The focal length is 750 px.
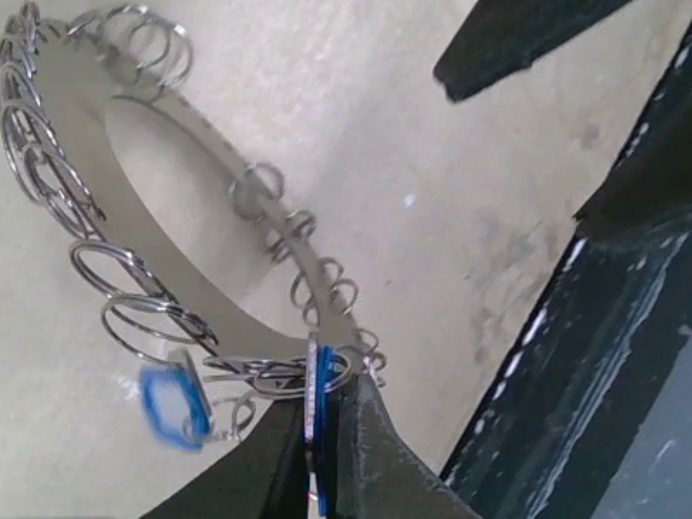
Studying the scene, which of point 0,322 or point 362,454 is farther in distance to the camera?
point 0,322

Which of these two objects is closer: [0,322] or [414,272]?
[0,322]

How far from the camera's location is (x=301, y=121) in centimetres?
28.9

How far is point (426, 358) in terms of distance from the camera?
0.345m

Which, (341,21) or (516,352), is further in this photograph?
(516,352)

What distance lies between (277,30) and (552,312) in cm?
19.8

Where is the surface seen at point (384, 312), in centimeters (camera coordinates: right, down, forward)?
(1.7, 2.3, 32.8)

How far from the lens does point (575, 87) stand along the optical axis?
0.352 m

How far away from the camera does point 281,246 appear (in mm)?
296

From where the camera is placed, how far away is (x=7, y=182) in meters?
0.245

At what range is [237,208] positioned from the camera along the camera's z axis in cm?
28.4

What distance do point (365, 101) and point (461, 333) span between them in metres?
0.121

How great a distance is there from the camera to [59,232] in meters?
0.256

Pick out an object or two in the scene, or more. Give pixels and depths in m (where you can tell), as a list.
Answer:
- ring (70,153)
- blue-headed key (320,398): 0.125 m

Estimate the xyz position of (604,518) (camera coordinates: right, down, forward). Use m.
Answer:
(0.151, 0.151, 0.426)

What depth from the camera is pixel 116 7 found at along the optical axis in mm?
249

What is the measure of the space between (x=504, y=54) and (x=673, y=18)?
0.313 metres

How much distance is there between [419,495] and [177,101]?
0.207 meters
